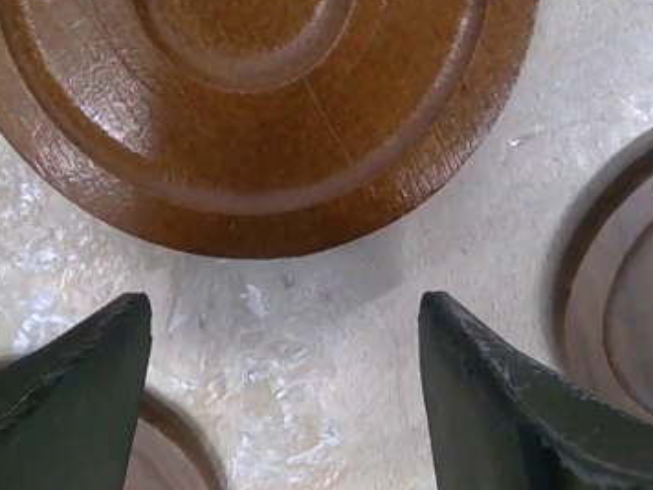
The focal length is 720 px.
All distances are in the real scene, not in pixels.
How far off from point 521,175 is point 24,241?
0.110 metres

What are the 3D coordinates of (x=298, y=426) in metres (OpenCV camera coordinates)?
(-0.007, 0.045, 0.182)

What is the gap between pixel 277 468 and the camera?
0.615 feet

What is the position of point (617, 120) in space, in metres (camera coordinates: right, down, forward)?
(0.061, -0.026, 0.148)

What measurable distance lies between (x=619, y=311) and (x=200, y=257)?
95 millimetres

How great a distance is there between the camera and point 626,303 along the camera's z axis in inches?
6.36

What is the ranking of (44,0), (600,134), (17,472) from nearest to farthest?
(17,472) → (44,0) → (600,134)

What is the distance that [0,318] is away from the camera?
167mm

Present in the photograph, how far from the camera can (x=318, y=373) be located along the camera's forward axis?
0.573 ft

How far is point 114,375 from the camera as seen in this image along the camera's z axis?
0.402 feet

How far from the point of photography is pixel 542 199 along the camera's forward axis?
15.6cm

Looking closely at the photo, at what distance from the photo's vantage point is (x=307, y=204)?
0.145 meters

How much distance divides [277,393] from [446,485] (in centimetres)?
6.3

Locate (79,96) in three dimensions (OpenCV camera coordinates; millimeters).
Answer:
(-48, -29, 136)

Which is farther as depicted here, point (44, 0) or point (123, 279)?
point (123, 279)

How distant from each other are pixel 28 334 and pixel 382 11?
11.0 centimetres

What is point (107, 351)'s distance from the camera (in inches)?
4.61

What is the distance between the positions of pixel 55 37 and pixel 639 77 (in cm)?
11.6

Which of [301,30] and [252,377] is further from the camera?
[252,377]

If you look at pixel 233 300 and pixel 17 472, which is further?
pixel 233 300

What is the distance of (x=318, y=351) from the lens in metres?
0.172

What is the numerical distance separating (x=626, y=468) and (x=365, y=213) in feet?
0.289

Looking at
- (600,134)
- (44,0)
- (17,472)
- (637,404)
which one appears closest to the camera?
(17,472)
